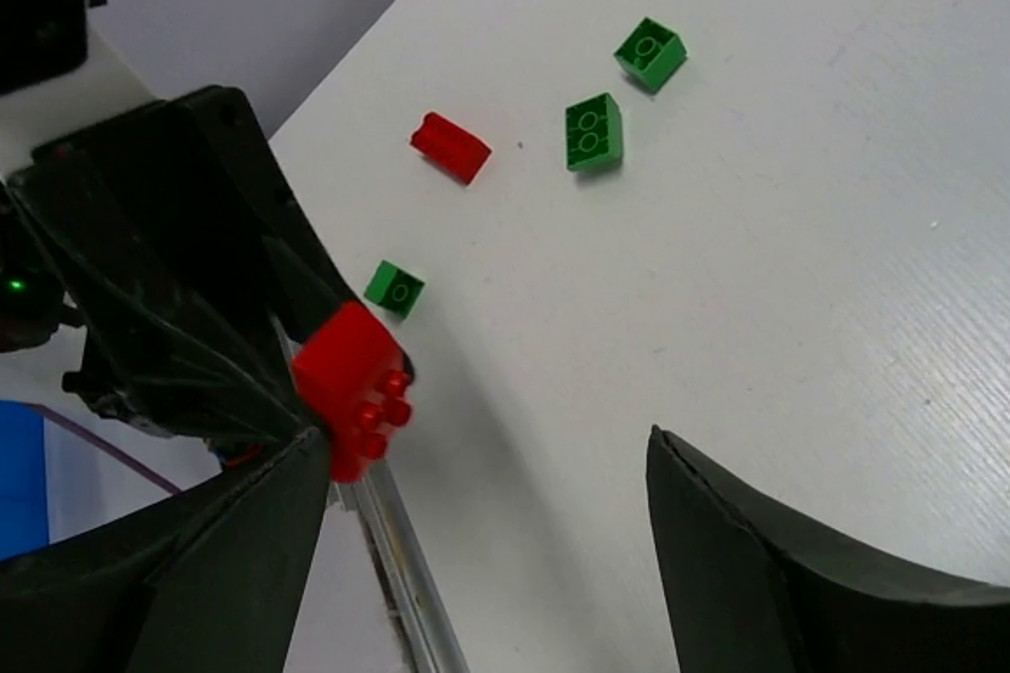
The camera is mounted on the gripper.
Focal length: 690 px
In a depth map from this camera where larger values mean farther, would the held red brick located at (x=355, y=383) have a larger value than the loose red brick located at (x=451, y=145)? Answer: no
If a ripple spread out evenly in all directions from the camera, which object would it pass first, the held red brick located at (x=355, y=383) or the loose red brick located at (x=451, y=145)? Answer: the held red brick
